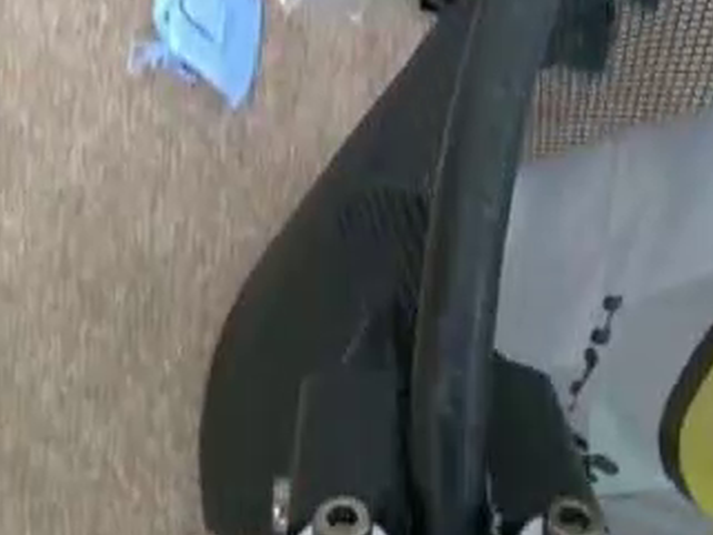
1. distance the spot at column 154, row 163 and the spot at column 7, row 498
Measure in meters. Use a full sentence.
The Euclidean distance from the spot at column 154, row 163 to the spot at column 7, row 498 measures 0.132 m.
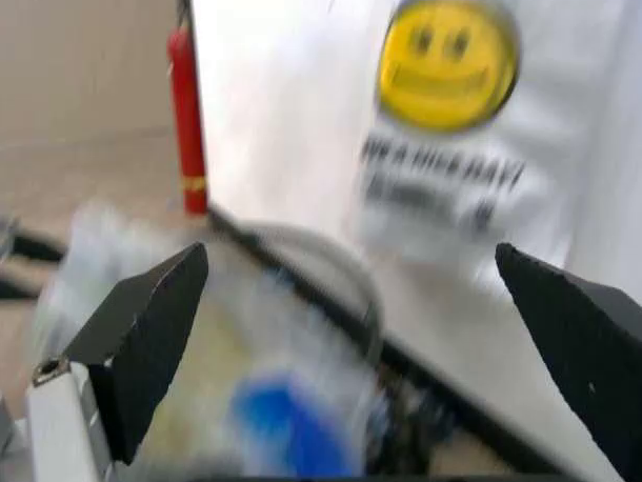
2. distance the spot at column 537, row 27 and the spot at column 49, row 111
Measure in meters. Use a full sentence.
The Euclidean distance from the spot at column 537, row 27 to the spot at column 49, row 111 measures 2.233 m.
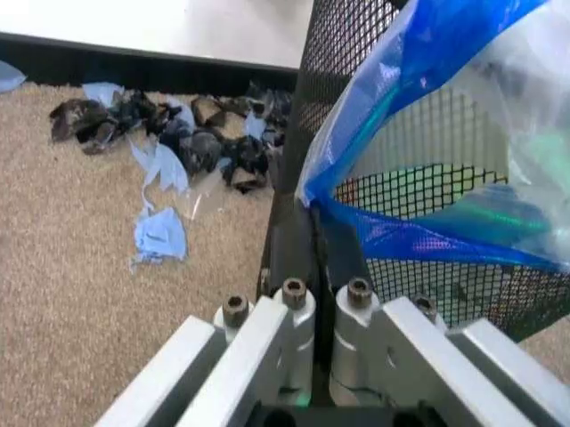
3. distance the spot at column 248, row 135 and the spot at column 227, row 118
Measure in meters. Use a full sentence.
The Euclidean distance from the spot at column 248, row 135 to the spot at column 227, row 118 measures 0.046 m.
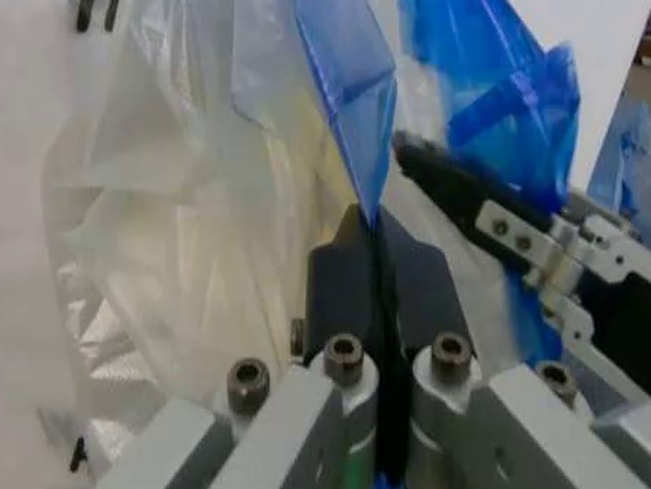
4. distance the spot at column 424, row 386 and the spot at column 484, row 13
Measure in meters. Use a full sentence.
The Euclidean distance from the spot at column 424, row 386 to the spot at column 484, row 13 measures 0.143 m.
